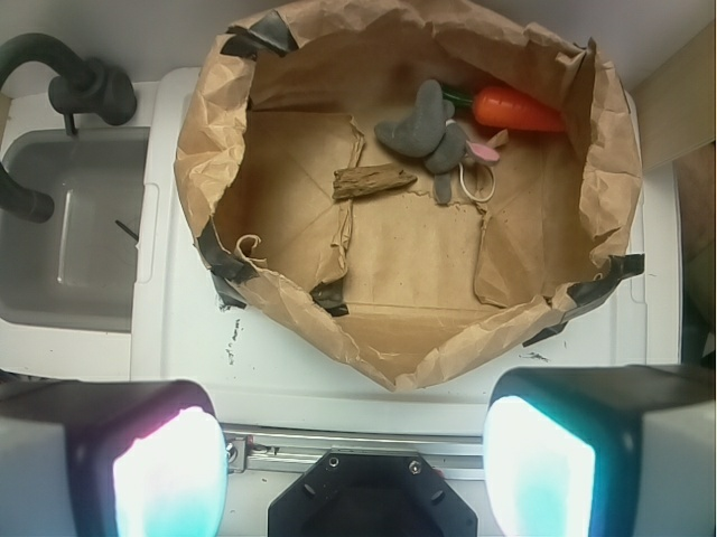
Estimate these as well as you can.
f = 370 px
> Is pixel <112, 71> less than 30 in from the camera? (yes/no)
Yes
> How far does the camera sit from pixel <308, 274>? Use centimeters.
28.2 cm
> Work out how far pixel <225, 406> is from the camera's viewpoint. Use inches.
11.2 in
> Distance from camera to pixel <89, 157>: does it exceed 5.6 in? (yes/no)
Yes
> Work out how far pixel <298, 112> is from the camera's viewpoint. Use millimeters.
298 mm
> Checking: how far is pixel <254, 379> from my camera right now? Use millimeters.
286 mm
